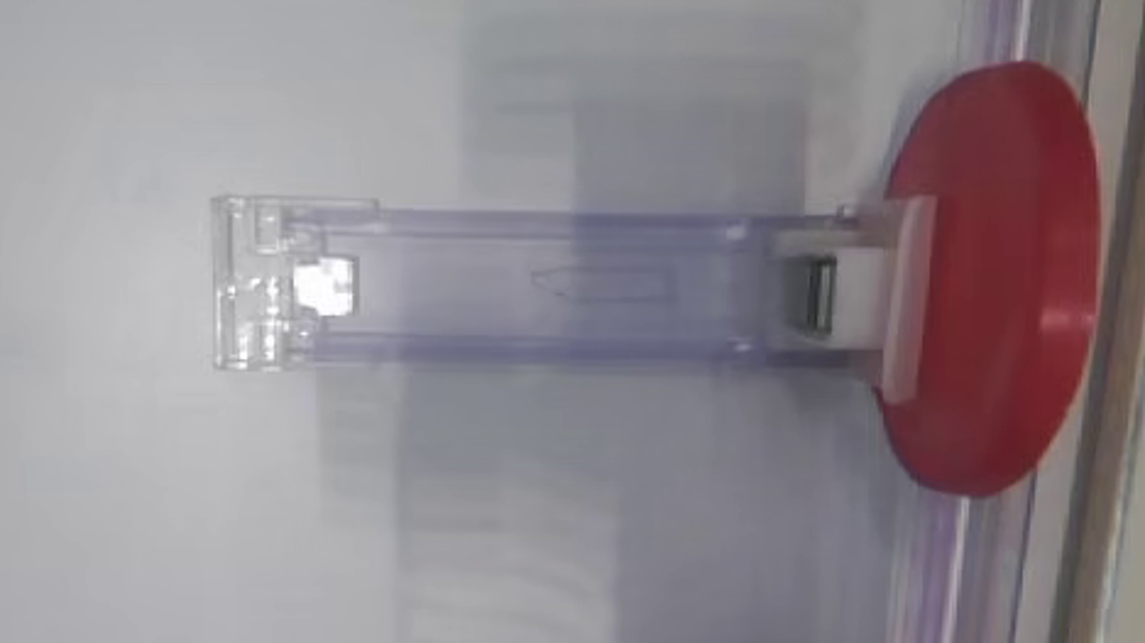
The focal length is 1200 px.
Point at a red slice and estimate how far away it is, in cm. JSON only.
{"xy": [994, 275], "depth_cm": 20.7}
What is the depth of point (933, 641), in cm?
29.5
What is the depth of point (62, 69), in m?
0.267
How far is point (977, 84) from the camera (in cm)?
21.7
